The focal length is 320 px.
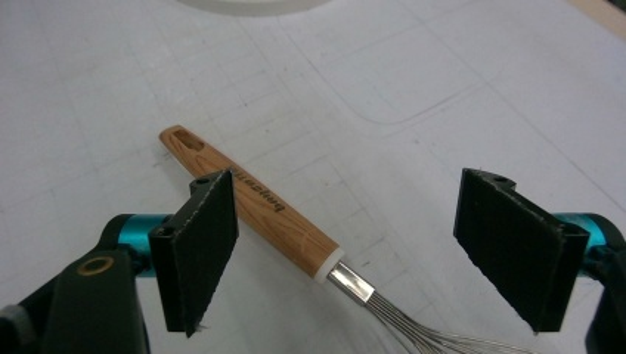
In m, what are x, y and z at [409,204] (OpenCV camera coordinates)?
(0.055, 0.015, 0.181)

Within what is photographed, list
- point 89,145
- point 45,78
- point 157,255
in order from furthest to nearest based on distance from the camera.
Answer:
1. point 45,78
2. point 89,145
3. point 157,255

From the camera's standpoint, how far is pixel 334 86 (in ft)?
0.707

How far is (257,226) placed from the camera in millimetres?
155

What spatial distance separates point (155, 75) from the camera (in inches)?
8.30

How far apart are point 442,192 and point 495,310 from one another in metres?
0.065

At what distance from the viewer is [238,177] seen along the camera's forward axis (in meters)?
0.162

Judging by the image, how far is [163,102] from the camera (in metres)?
0.202

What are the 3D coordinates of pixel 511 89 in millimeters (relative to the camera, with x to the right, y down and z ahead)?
(139, -62, 222)

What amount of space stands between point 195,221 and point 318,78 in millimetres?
165

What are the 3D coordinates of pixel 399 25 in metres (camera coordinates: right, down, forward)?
(0.067, -0.117, 0.245)

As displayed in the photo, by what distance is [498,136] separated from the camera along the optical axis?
20.4 cm

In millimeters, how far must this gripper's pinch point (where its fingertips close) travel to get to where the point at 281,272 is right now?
67

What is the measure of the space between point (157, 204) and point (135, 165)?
1.12 inches

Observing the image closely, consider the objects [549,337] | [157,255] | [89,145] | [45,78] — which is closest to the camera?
[157,255]

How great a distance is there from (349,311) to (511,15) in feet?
0.861

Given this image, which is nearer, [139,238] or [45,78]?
[139,238]

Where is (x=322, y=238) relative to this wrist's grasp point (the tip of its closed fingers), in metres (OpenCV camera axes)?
(-0.004, 0.020, 0.036)

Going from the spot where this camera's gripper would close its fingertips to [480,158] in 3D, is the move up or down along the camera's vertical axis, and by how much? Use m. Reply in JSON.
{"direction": "up", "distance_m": 0.020}

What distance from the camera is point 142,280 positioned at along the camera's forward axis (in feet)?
0.504

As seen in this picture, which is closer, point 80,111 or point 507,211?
point 507,211

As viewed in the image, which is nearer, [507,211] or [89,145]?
[507,211]

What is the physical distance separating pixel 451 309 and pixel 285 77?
16.9 centimetres

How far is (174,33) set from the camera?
0.229 meters

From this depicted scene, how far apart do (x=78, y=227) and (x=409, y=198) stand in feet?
0.583

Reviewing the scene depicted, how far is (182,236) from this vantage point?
0.223 ft

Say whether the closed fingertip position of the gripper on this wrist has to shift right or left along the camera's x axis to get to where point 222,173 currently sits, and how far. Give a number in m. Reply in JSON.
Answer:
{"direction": "left", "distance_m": 0.035}
